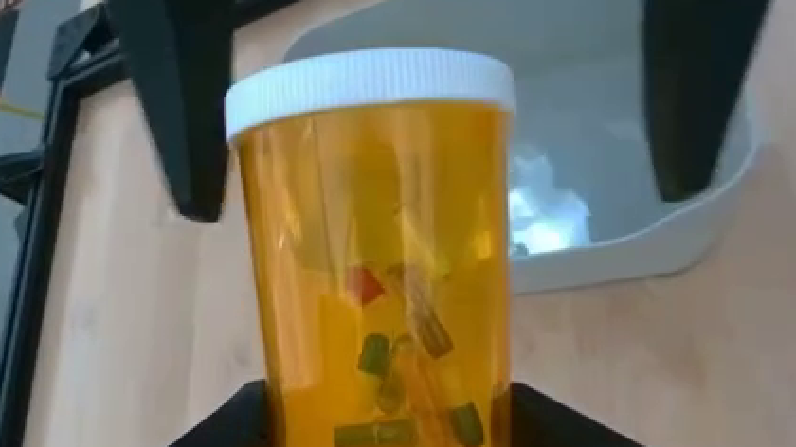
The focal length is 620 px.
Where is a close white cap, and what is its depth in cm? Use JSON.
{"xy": [389, 74], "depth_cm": 7.7}
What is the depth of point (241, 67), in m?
0.460
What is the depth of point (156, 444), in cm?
38.8
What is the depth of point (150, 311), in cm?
42.6
